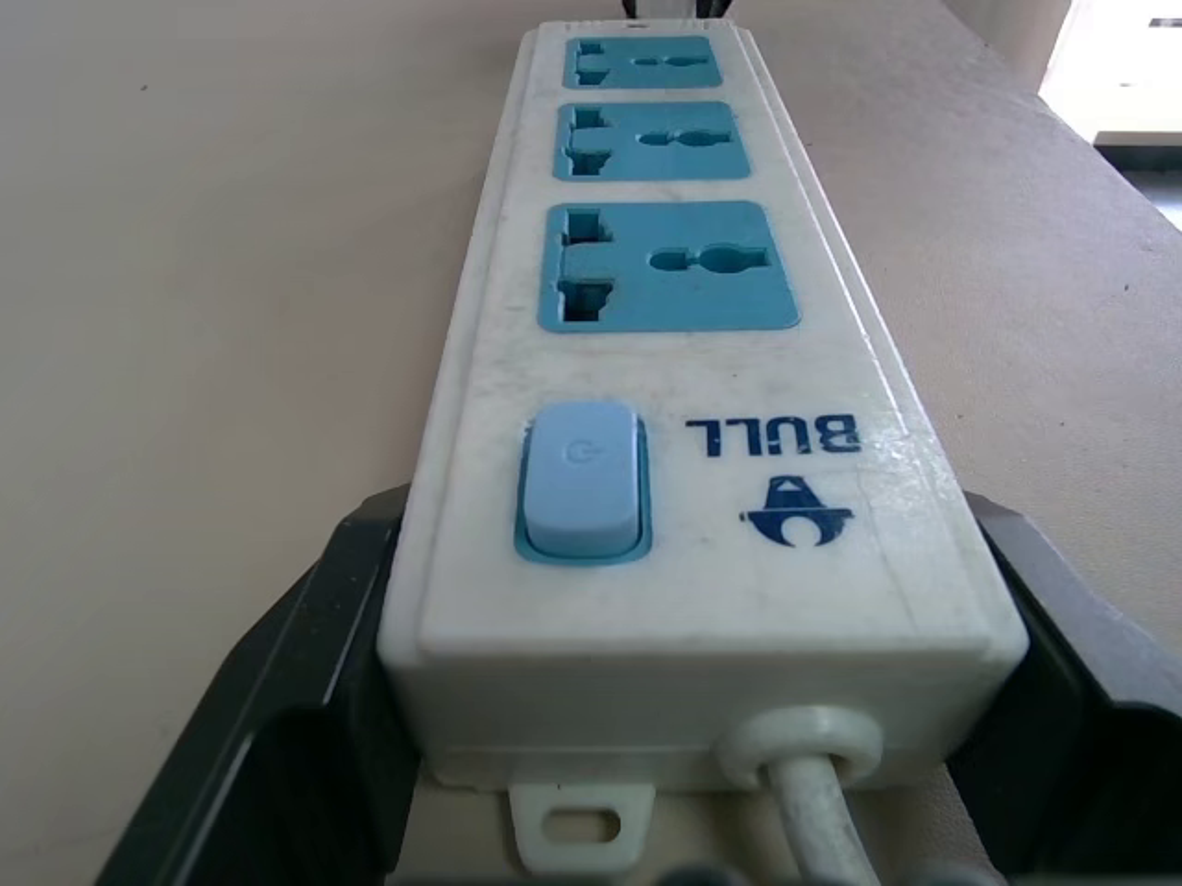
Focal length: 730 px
**Question:** the blue switch at <580, 490> how wide
**Answer:** ~0.01 m

**Question:** please estimate depth for the blue switch at <580, 490>
**Answer:** ~0.07 m

**Question:** please estimate depth for the power strip at <695, 563>
**Answer:** ~0.07 m

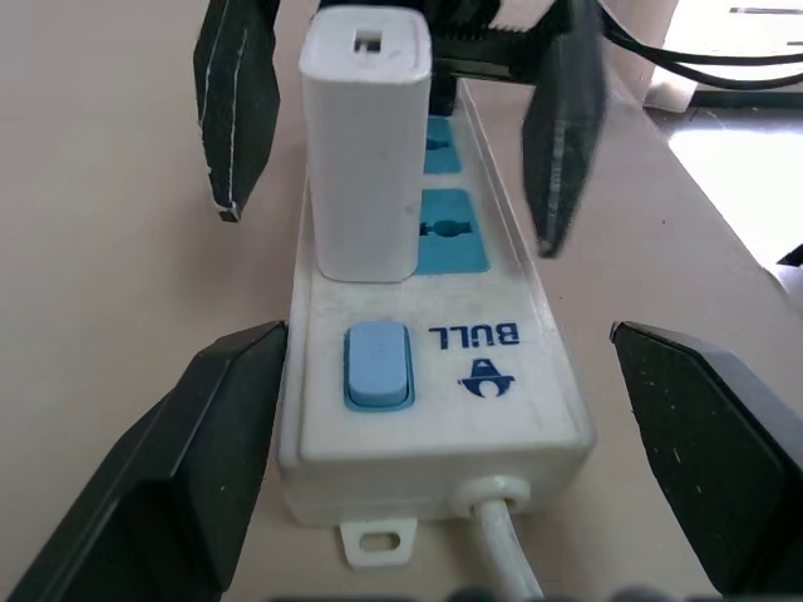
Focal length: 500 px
**Question:** please estimate depth for the power strip at <494, 423>
**Answer:** ~0.09 m

**Question:** please estimate depth for the blue switch at <378, 345>
**Answer:** ~0.10 m

